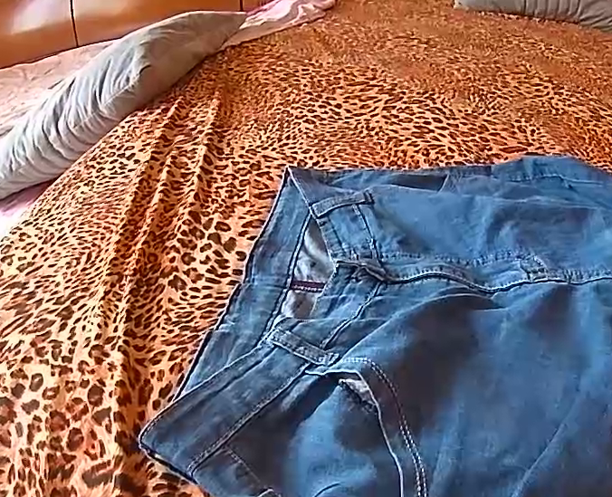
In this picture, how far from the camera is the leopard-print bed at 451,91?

About 813mm.

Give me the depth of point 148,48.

About 857mm.

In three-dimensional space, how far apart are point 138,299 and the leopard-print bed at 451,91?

About 574mm.

